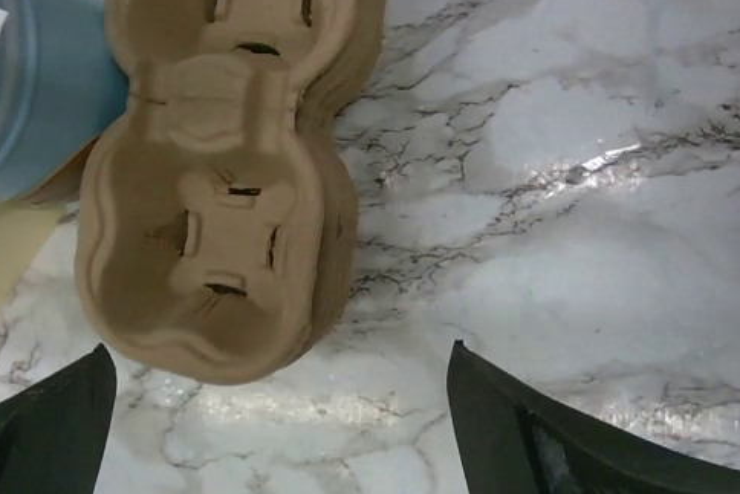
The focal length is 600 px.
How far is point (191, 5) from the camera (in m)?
0.260
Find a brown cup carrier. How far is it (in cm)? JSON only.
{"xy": [219, 208], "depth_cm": 27.4}
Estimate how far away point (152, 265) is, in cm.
26.9
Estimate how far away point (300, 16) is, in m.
0.257
